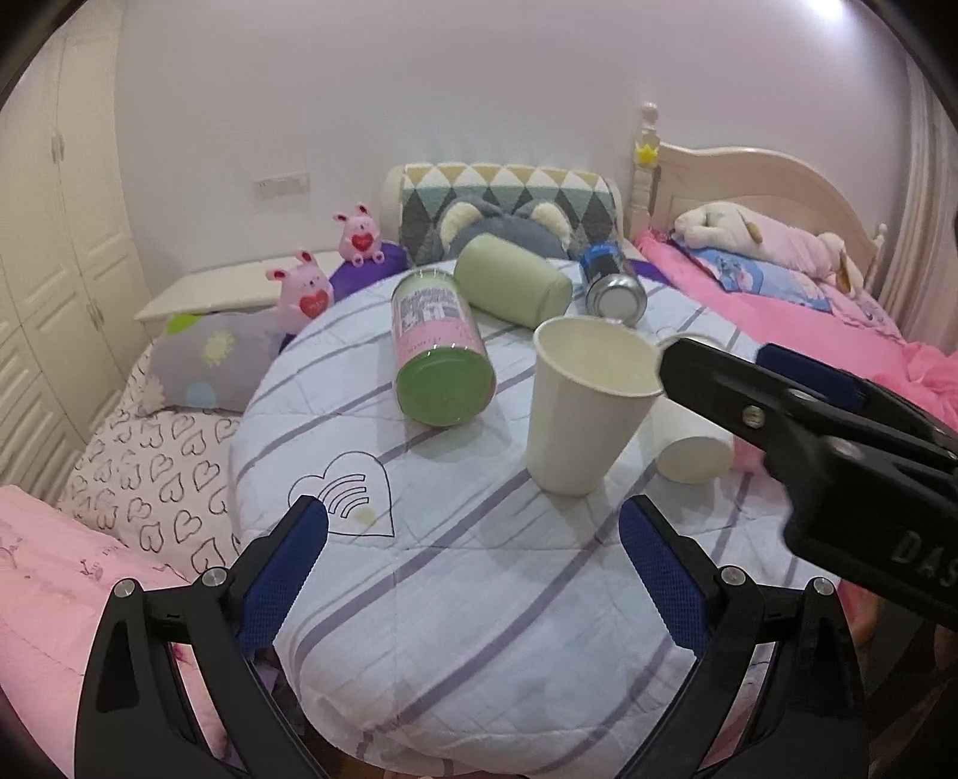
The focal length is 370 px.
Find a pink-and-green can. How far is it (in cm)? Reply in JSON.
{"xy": [440, 354], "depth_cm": 21.6}
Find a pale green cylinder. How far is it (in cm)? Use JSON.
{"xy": [509, 288], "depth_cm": 33.5}
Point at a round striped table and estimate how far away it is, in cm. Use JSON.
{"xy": [479, 600], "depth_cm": 15.9}
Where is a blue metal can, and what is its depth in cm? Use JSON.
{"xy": [614, 285], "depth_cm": 33.4}
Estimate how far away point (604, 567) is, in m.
0.171
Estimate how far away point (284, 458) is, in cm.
22.2
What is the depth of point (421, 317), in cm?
24.3
